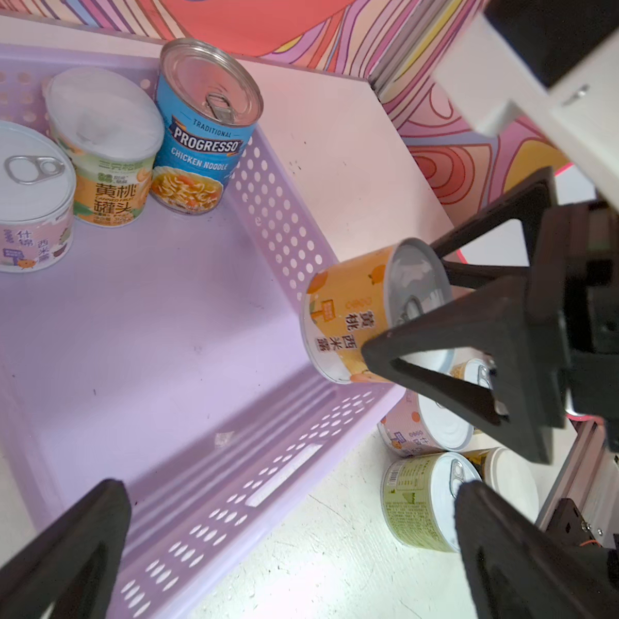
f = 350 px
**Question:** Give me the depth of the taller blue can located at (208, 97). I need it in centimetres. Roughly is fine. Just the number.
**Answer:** 27

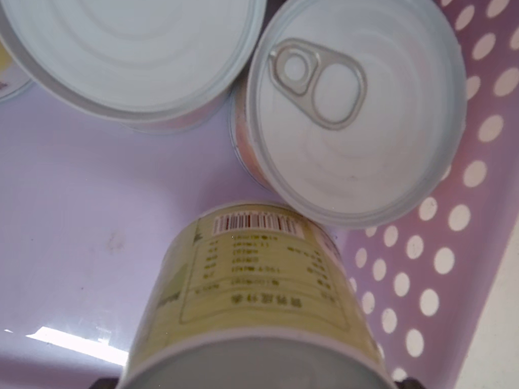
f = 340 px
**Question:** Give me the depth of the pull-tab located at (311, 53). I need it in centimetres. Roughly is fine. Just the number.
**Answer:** 11

